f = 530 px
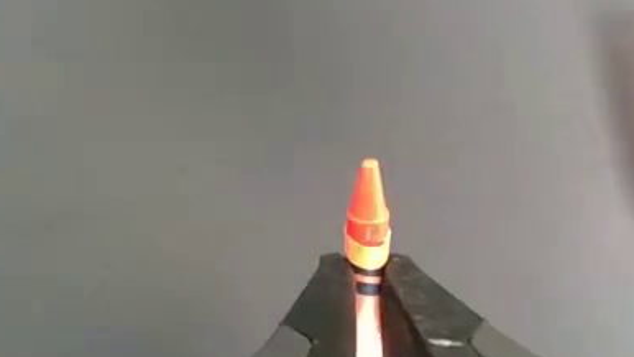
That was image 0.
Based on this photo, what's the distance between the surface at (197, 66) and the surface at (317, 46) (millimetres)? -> Somewhere around 54 mm.
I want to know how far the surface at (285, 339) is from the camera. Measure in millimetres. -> Its depth is about 74 mm.
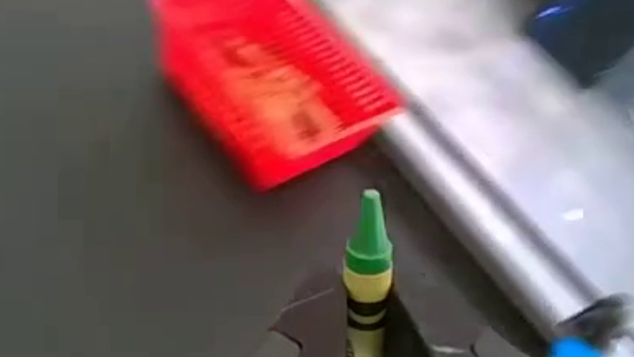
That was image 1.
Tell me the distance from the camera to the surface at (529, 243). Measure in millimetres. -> Around 1776 mm.
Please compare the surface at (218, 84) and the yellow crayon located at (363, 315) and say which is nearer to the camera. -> The closer one is the yellow crayon located at (363, 315).
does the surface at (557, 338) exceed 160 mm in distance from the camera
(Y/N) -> Y
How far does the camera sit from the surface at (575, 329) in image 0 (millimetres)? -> It's roughly 244 mm from the lens.
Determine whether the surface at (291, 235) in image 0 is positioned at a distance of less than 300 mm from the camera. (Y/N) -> Y
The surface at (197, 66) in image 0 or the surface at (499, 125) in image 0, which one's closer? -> Pretty sure it's the surface at (197, 66) in image 0.
